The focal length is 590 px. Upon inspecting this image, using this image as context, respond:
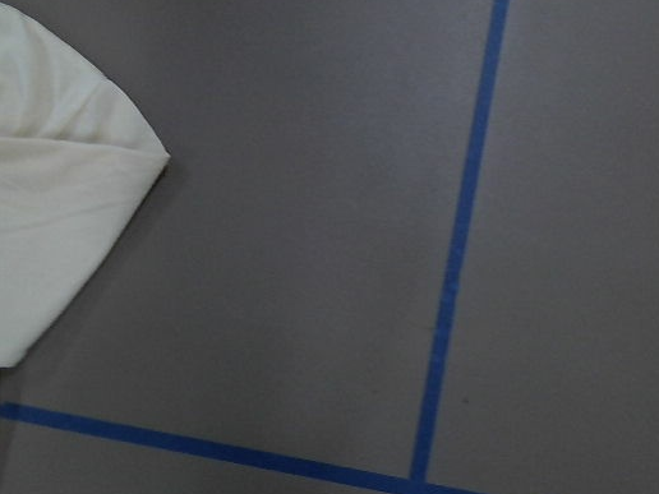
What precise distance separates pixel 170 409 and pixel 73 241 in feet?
0.400

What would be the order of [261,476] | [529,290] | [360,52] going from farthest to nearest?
[360,52]
[529,290]
[261,476]

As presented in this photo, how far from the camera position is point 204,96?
386 millimetres

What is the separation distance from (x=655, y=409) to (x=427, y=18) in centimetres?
28.4

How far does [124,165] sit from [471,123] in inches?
8.84

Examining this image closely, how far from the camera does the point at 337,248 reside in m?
0.371

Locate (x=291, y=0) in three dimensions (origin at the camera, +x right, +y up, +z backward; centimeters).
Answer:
(-2.5, 16.4, -39.9)

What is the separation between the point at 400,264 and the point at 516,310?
76 mm

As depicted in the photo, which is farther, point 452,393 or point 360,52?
point 360,52

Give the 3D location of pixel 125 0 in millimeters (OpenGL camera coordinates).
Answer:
(-137, 165, -397)

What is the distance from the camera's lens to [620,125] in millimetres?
389

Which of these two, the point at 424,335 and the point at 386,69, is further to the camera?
the point at 386,69

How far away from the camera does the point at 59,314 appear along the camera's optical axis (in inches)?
14.19

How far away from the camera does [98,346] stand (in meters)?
0.358

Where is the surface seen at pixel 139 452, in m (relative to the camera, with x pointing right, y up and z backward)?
(-0.114, -0.124, -0.348)

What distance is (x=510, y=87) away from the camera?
39.2 cm

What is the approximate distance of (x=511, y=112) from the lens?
0.389m

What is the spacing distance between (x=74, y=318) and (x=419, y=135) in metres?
0.246

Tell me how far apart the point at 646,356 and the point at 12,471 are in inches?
15.38

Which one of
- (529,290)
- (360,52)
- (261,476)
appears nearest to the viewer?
(261,476)

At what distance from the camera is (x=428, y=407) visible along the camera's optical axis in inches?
14.02

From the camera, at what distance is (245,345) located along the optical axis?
360 mm
